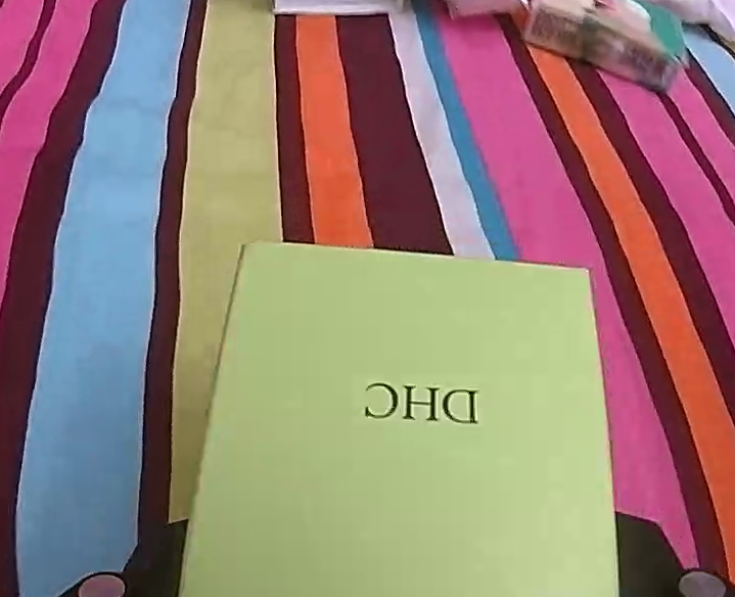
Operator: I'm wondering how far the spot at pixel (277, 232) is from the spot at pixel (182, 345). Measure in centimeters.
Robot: Approximately 4.5 cm.
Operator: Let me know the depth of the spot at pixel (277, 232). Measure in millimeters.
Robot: I'd say 182 mm.
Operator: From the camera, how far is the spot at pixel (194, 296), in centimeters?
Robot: 16.6 cm.
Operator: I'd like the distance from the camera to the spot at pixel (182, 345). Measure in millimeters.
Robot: Roughly 158 mm.
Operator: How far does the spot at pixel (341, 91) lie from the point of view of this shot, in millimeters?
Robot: Maybe 223 mm.
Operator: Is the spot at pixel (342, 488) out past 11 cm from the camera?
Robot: no
